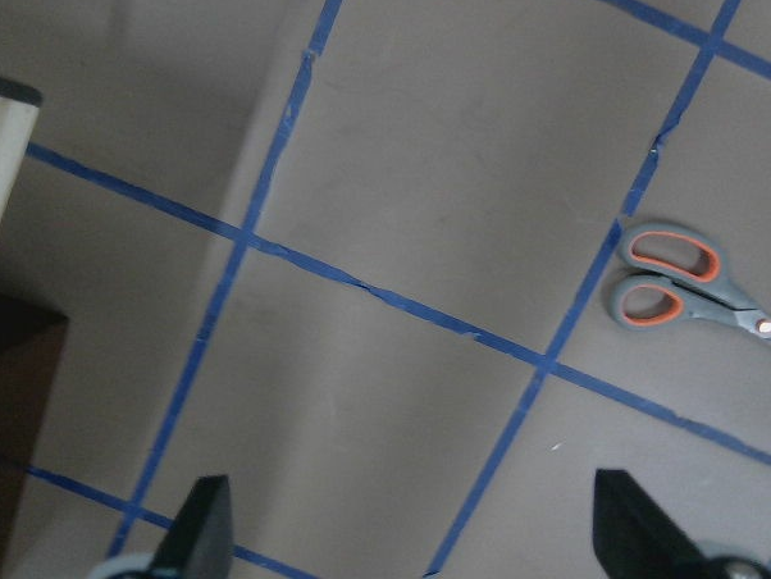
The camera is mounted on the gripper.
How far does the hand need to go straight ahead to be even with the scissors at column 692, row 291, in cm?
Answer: 26.5 cm.
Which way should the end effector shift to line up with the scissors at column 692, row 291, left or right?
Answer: Right.
